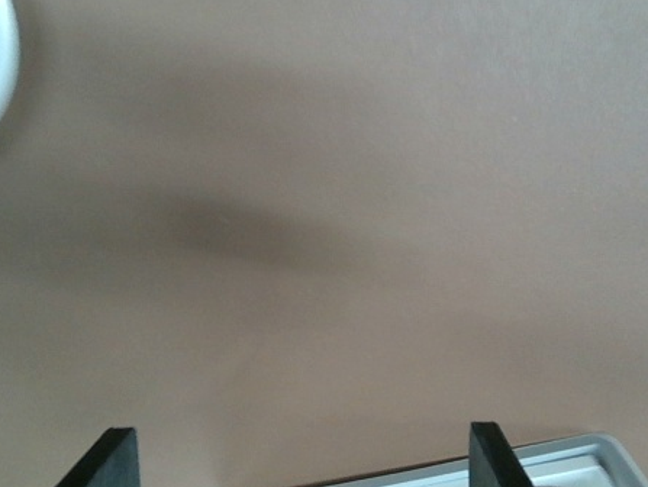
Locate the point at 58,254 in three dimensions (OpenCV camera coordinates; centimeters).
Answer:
(-16.0, 0.6, 34.3)

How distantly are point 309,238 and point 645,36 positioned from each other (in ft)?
0.70

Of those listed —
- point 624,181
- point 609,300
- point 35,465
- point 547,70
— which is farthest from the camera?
point 35,465

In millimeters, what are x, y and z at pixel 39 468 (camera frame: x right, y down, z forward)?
(-200, 159, 405)

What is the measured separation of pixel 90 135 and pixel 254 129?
9.2cm

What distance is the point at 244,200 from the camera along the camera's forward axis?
327mm

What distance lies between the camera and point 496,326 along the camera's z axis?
353 millimetres

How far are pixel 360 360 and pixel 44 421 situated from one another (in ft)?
0.72

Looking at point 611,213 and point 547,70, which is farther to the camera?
point 611,213

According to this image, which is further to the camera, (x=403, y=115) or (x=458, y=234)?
(x=458, y=234)

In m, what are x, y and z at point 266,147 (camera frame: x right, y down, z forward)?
(-0.032, -0.054, 0.315)

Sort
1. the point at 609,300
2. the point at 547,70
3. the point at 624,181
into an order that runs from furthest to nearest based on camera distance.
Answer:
the point at 609,300, the point at 624,181, the point at 547,70

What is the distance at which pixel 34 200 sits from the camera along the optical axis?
0.33 m

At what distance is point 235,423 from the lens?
0.39 metres

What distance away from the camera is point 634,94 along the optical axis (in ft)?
0.97

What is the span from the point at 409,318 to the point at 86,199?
20.6cm

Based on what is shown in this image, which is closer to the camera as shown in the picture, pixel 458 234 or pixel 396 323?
pixel 458 234

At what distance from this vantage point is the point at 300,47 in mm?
294

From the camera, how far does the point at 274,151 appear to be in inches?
12.42

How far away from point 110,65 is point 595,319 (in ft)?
1.06

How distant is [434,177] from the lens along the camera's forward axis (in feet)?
1.04

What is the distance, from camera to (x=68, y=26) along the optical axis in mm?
294

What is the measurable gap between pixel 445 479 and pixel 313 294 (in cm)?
15.8
